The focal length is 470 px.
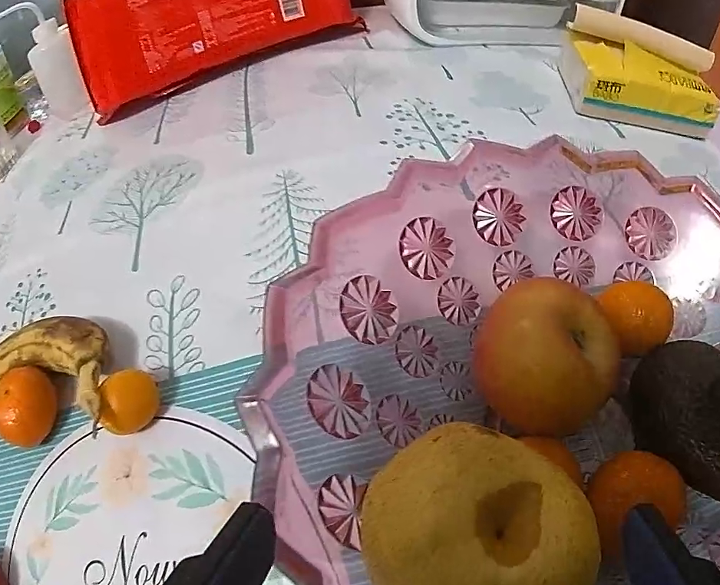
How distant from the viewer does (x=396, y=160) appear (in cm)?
32.7

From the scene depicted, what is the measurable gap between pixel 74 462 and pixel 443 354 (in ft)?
0.678

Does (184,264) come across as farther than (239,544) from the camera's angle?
Yes

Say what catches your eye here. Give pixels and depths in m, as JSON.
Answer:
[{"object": "pear", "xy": [480, 538], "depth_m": 0.104}]

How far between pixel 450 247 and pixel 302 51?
358 mm

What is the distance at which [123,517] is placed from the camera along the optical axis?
0.194 meters

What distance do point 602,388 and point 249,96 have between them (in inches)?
15.29

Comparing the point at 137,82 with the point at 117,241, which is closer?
the point at 117,241

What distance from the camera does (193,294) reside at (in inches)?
10.67

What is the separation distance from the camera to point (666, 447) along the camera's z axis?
15.1 centimetres

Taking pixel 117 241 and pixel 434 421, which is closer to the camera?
pixel 434 421

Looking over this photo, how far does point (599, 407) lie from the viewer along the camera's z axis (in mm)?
164

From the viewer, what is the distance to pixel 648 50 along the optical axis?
32.3 centimetres

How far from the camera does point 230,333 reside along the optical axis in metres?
0.251

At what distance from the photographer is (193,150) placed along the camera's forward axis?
366 millimetres

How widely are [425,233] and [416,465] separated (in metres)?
0.122

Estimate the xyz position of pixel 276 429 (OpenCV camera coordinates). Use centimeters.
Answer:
(-2.8, 4.3, 14.7)

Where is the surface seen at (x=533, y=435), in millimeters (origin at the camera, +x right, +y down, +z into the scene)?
(67, 55, 168)
